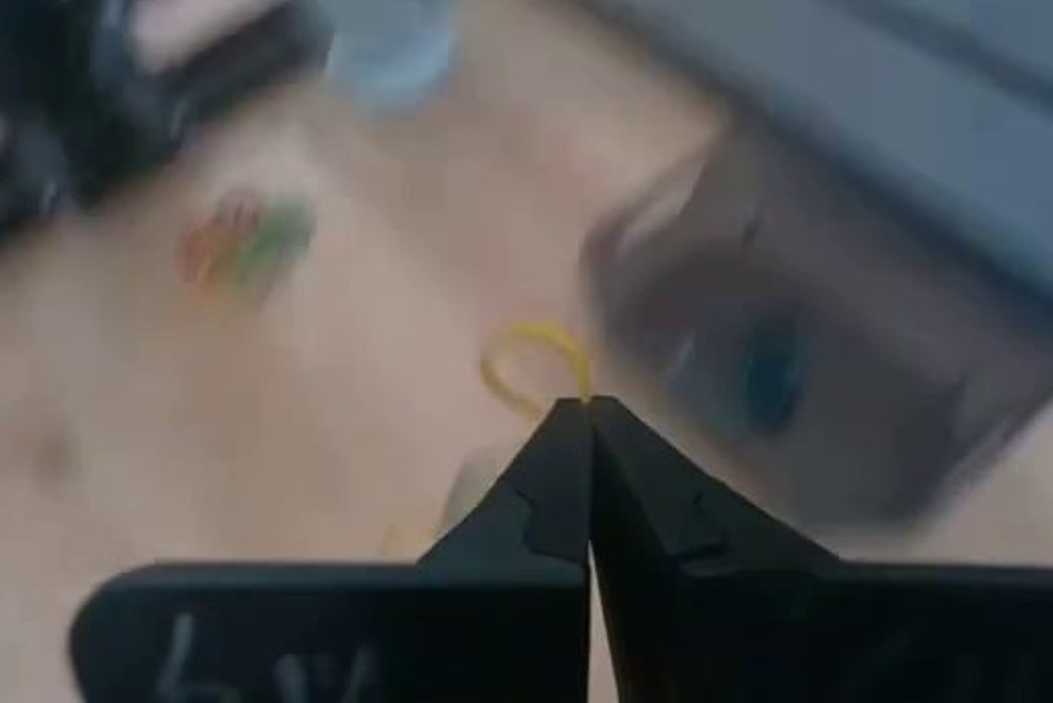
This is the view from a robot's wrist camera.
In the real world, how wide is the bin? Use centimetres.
20.7 cm
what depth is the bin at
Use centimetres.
37.4 cm
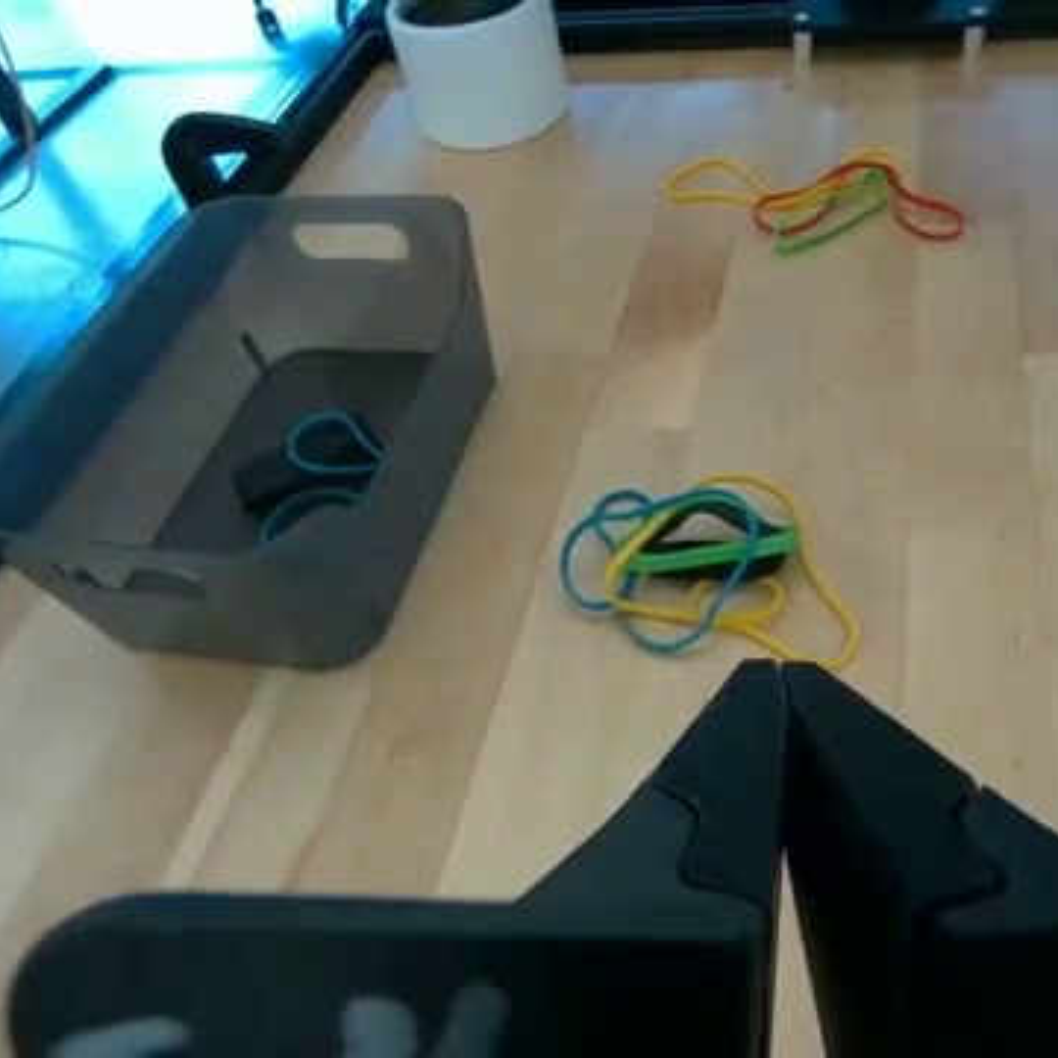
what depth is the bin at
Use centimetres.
44.6 cm
